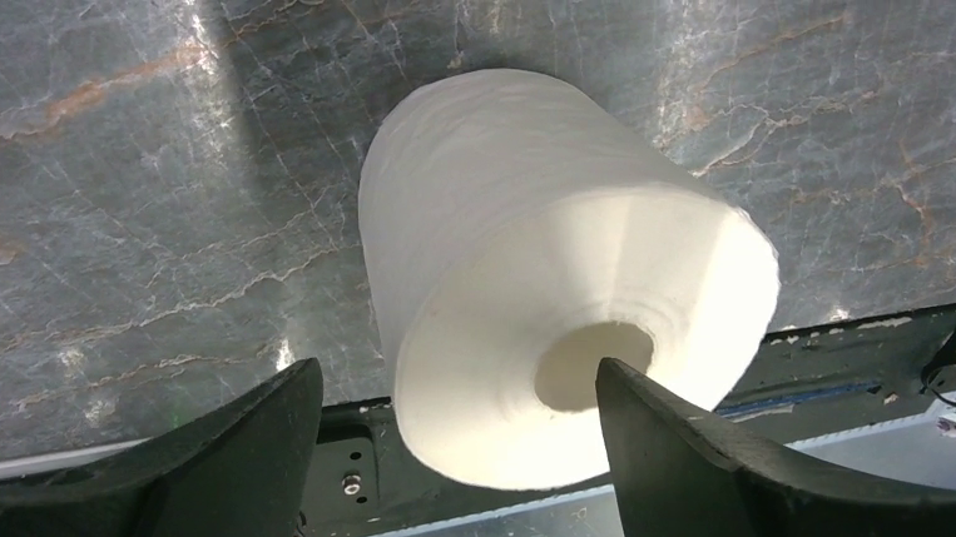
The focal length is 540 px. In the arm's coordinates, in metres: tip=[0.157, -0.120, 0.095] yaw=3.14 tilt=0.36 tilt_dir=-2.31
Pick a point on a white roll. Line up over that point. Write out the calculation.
White roll: at (558, 255)
Spot straight below the gripper: (458, 369)
Offset right in the image ≈ 0.020 m
Offset up in the image ≈ 0.040 m
Image right, in the arm's axes = (cos(yaw), sin(yaw)) = (cos(3.14), sin(3.14)) = (-1.000, 0.002)
Image up, in the arm's axes = (-sin(yaw), cos(yaw)) = (-0.002, -1.000)
Move = offset right · image right + offset up · image up = 0.020 · (-1.000, 0.002) + 0.040 · (-0.002, -1.000) = (-0.020, -0.040) m
Goal = tip + move = (0.157, -0.120) + (-0.020, -0.040) = (0.137, -0.160) m
Length of the move = √((-0.020)² + (-0.040)²) = 0.045 m
Lined up before moving (within 0.02 m)? 0.045 ≥ 0.02, so no
